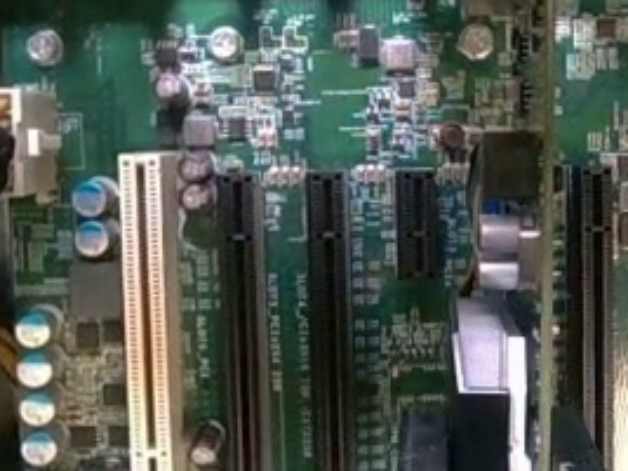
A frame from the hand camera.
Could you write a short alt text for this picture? Close-up of a computer circuit board with long expansion slots, round capacitors and many tiny components.
What distance is the point at x=3, y=420 from the camera at? 237 mm
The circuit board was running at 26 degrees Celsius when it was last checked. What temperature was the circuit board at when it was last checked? It was at 26 degrees Celsius when it was last checked.
How far is the motherboard at x=304, y=95 from me, looking through this camera? 217 mm
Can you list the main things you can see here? Circuit board, expansion slots, capacitors, screws, small chips
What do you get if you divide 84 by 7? 84 divided by 7 is 12.
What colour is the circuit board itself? The circuit board is green.
